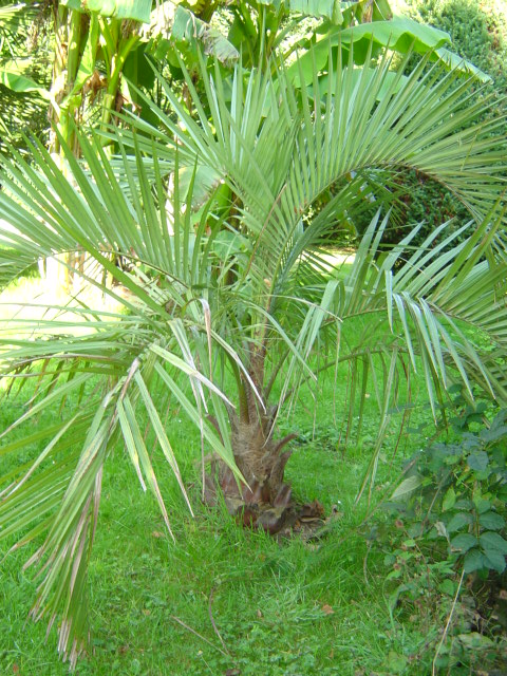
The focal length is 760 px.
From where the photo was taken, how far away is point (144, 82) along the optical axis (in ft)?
26.2

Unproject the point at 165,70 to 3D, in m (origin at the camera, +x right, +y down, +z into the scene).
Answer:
(-1.38, -4.20, 11.98)

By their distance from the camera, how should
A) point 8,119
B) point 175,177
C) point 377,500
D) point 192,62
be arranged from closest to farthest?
1. point 175,177
2. point 377,500
3. point 192,62
4. point 8,119

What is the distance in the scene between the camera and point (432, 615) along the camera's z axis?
8.82 ft

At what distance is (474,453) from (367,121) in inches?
48.9

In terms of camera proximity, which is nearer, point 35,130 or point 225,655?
point 225,655

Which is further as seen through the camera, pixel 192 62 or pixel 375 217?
pixel 192 62

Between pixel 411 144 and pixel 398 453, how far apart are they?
7.33 feet

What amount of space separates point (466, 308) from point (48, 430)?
139 cm

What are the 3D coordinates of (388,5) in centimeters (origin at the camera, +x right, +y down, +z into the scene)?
(115, -284, 653)

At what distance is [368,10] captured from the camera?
661 centimetres

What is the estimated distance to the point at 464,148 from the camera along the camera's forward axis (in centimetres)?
286

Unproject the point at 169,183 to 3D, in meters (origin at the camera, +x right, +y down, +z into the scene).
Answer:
(-0.60, -1.10, 5.43)

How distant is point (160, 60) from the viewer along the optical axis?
6582 millimetres

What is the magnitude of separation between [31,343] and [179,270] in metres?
0.61

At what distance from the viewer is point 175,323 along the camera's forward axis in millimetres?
2115

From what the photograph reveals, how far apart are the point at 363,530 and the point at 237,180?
62.1 inches

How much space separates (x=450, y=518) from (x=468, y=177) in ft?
4.27

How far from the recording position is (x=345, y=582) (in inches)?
120

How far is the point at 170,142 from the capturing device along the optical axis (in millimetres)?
3154

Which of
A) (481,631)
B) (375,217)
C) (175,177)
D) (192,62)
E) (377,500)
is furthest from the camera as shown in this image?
(192,62)

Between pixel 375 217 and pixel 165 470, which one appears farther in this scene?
pixel 165 470

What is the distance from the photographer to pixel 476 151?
2.94 meters
